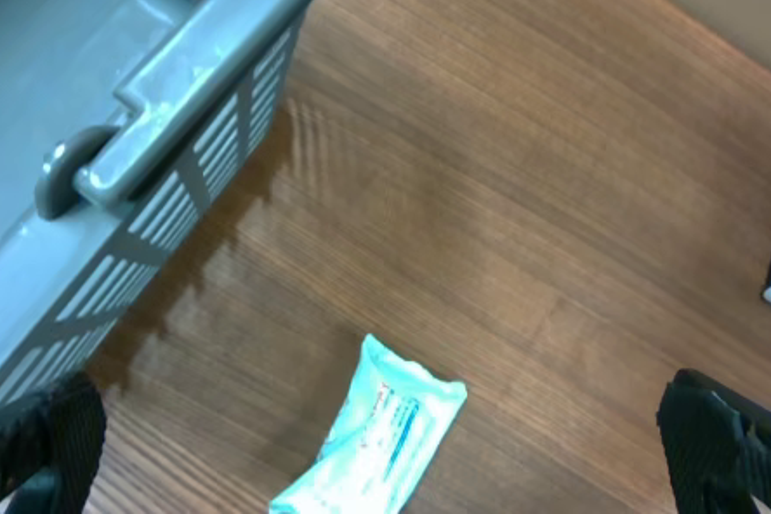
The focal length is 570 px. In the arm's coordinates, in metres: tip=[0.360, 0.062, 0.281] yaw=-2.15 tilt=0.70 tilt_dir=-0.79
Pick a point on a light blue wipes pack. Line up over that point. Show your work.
Light blue wipes pack: at (396, 415)
Going straight down, the gripper lands at: (303, 350)
Offset right in the image ≈ 0.059 m
Offset up in the image ≈ -0.040 m
Image right, in the arm's axes = (cos(yaw), sin(yaw)) = (cos(-2.15), sin(-2.15)) = (-0.547, -0.837)
Image up, in the arm's axes = (-sin(yaw), cos(yaw)) = (0.837, -0.547)
Move = offset right · image right + offset up · image up = 0.059 · (-0.547, -0.837) + (-0.040) · (0.837, -0.547) = (-0.066, -0.028) m
Target = tip + move = (0.360, 0.062) + (-0.066, -0.028) = (0.294, 0.034) m
Length of the move = √((-0.066)² + (-0.028)²) = 0.072 m
Lined up to begin with (within 0.02 m)? 0.072 ≥ 0.02, so no
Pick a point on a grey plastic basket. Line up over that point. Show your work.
Grey plastic basket: at (23, 35)
Going straight down, the gripper lands at: (303, 350)
Offset right in the image ≈ -0.188 m
Offset up in the image ≈ 0.194 m
Image right, in the arm's axes = (cos(yaw), sin(yaw)) = (cos(-2.15), sin(-2.15)) = (-0.547, -0.837)
Image up, in the arm's axes = (-sin(yaw), cos(yaw)) = (0.837, -0.547)
Move = offset right · image right + offset up · image up = -0.188 · (-0.547, -0.837) + 0.194 · (0.837, -0.547) = (0.265, 0.051) m
Target = tip + move = (0.360, 0.062) + (0.265, 0.051) = (0.625, 0.113) m
Length of the move = √(0.265² + 0.051²) = 0.270 m
Lined up to begin with (within 0.02 m)? 0.270 ≥ 0.02, so no
